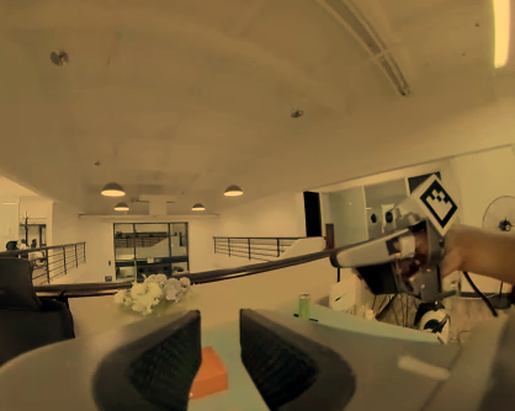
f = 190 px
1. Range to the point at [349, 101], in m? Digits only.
3.42
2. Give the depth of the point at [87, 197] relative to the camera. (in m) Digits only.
4.44
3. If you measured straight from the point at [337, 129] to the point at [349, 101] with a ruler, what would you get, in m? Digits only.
0.63
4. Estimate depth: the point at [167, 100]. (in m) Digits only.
2.68
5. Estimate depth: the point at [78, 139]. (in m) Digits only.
2.65
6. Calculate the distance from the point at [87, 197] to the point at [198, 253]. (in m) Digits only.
4.57
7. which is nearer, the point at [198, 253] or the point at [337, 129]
point at [337, 129]
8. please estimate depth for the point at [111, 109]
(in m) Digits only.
2.39
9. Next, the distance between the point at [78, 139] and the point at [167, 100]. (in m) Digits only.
2.21
